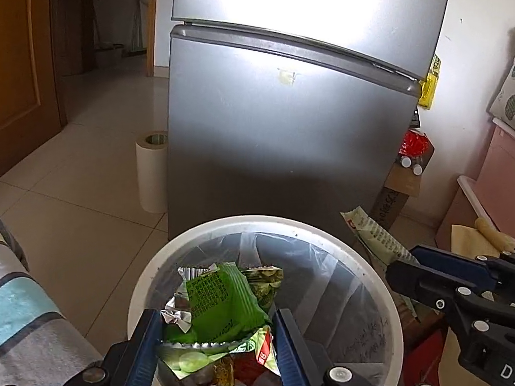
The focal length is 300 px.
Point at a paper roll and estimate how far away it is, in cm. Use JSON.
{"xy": [152, 145], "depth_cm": 85.0}
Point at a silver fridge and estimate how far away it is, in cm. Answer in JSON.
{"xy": [311, 5], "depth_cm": 37.2}
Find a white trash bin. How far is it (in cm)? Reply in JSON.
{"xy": [341, 305], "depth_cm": 31.4}
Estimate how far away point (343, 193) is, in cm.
58.8
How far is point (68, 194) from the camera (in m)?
1.04
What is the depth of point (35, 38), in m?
0.96
